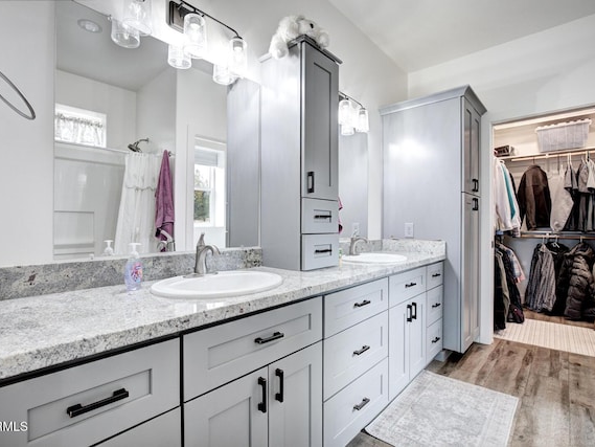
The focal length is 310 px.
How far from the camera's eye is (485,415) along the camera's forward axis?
6.07 ft

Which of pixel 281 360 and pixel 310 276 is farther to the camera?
pixel 310 276

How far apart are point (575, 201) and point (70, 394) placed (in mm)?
5091

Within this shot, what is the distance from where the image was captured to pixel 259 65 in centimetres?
183

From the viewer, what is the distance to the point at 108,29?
123cm

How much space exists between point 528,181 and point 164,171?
15.2ft

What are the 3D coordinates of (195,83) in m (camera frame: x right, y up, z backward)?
(-0.52, 0.70, -1.56)

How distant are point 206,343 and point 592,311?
466cm

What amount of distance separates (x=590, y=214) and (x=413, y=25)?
3116mm

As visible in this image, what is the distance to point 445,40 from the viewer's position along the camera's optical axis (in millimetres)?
2910

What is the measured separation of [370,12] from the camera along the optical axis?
2497 millimetres

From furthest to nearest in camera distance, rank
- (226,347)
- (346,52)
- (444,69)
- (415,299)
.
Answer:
(444,69) > (346,52) > (415,299) > (226,347)

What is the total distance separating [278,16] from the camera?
76.4 inches

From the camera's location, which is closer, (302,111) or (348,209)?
(302,111)

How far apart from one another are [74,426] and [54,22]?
1.29m

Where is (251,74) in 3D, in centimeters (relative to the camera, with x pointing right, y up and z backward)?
(-27, 85, -178)

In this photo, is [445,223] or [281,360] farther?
[445,223]

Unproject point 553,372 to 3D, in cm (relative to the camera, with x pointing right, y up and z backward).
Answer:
(192, -112, -243)

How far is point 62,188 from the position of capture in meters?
1.11

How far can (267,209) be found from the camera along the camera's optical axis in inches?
69.7

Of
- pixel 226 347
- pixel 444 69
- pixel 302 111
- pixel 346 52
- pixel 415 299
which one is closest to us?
pixel 226 347

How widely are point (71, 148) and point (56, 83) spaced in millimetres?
229

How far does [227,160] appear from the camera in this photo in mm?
1711
